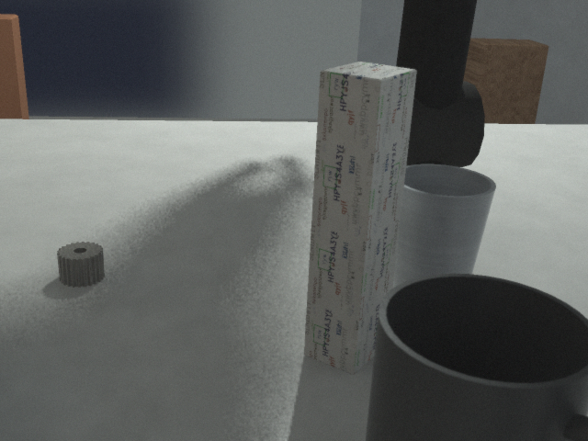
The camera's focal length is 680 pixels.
depth of the cup at x=441, y=220:
0.436 m.
depth of the gear at x=81, y=264:
0.518 m.
depth of the box at x=356, y=207:
0.393 m.
depth of point x=410, y=171:
0.484 m.
